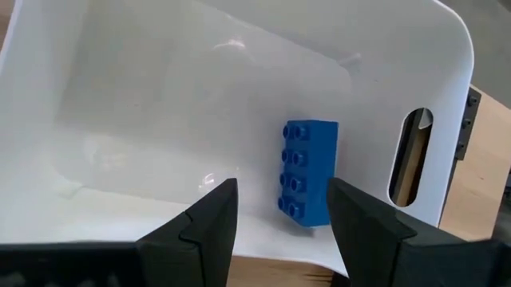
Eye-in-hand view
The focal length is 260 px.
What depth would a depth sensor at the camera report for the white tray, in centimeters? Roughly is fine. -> 16
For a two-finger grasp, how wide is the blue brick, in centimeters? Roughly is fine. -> 4
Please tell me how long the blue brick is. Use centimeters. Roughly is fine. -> 7
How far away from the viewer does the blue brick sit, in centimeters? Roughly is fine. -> 16
